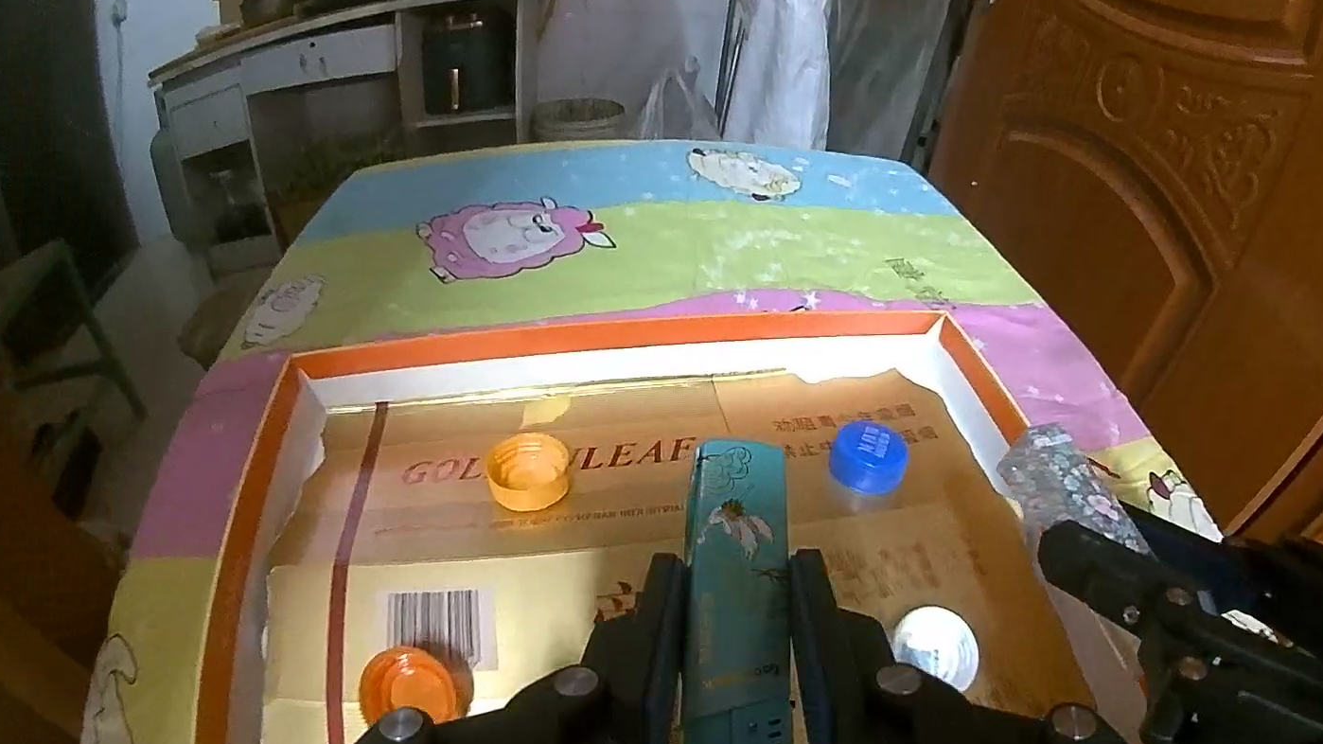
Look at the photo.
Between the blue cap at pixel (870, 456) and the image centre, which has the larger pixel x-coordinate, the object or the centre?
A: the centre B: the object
B: the object

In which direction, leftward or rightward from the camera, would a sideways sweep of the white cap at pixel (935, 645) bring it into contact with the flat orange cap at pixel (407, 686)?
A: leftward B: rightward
A: leftward

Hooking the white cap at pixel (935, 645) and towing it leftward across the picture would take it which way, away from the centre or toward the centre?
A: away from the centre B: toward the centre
B: toward the centre

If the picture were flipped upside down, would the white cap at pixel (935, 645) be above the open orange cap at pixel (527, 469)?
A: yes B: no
A: yes

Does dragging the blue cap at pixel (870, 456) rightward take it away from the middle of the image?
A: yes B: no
A: yes

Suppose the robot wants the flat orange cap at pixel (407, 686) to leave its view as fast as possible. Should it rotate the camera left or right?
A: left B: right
B: right

